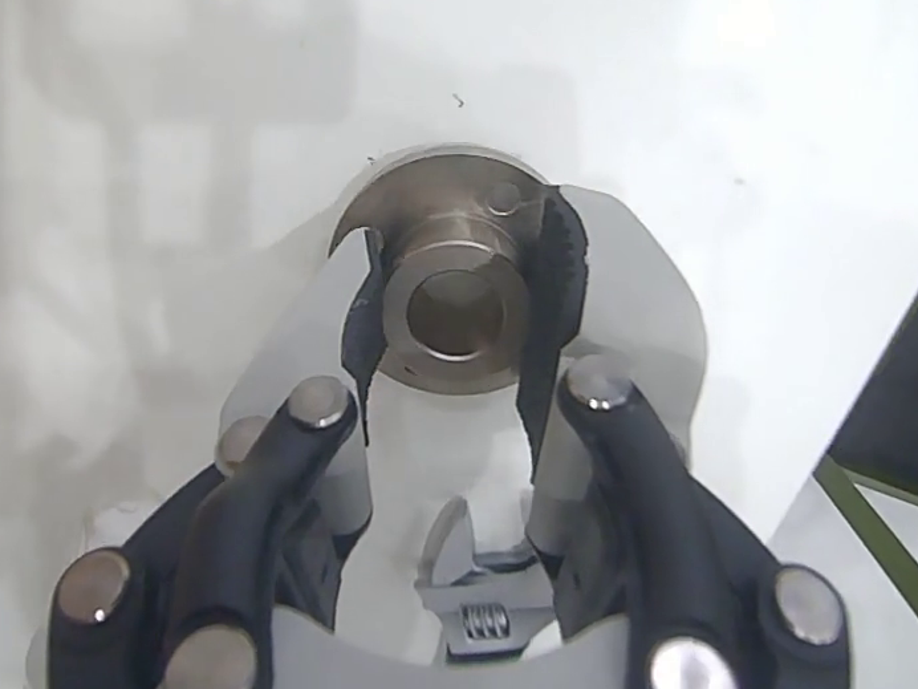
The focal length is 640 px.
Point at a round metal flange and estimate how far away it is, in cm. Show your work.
Location: (457, 218)
Edge pixels: (414, 387), (448, 149)
Apparent size = sqrt((448 - 414)^2 + (387 - 149)^2) = 240 px
Actual size ≈ 4.9 cm
Depth = focal length * actual size / apparent size = 640 * 4.9 / 240 = 13.1 cm
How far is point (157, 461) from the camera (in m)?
0.169
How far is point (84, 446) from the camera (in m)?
0.169
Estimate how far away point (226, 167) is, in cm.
14.2
